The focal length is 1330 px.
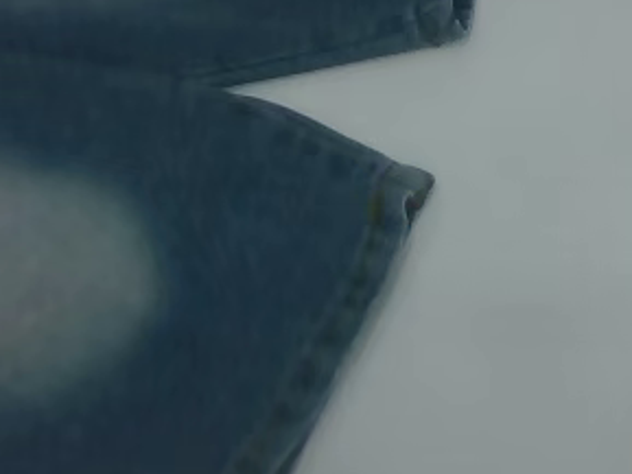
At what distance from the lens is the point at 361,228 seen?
0.492 meters

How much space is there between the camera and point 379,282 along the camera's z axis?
0.476m

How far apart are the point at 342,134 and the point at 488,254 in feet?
0.266

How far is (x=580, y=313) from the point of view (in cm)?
45.9

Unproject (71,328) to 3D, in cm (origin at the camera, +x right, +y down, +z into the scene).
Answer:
(-8.9, 3.4, 49.1)

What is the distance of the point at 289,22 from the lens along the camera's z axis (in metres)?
0.560

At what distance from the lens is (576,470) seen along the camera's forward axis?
42.7 cm

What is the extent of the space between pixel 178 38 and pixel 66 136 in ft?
0.211

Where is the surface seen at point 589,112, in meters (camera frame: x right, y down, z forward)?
(0.105, -0.048, 0.508)

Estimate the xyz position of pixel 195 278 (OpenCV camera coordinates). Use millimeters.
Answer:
(-44, 15, 494)

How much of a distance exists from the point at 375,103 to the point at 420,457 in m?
0.156

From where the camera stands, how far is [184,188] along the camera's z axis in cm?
51.8

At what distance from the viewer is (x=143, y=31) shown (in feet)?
1.875

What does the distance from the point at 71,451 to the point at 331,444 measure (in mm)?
89

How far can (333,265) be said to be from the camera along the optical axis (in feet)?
1.593

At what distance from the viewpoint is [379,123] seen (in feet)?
1.717

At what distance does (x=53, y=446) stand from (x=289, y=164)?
0.454 ft
